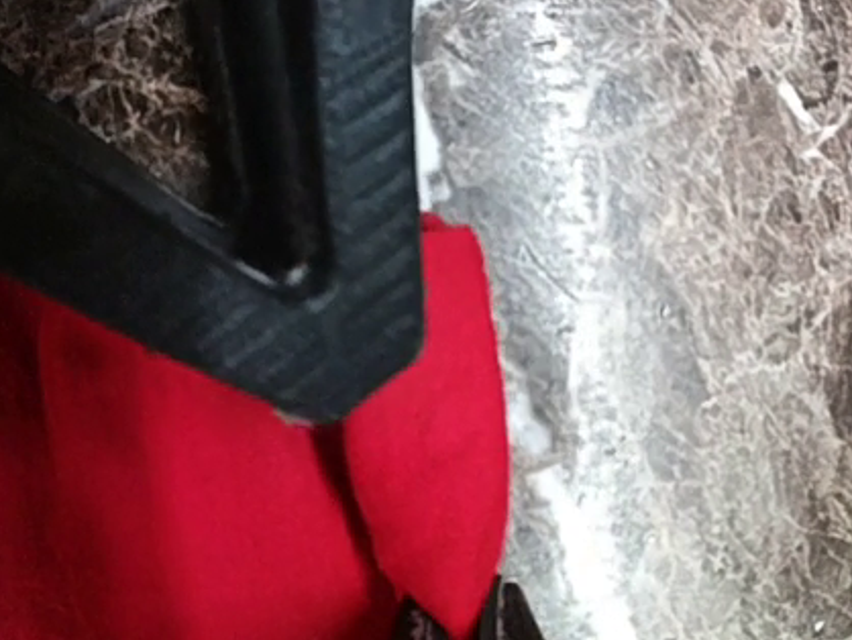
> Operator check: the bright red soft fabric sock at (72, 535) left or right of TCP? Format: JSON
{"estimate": "left"}
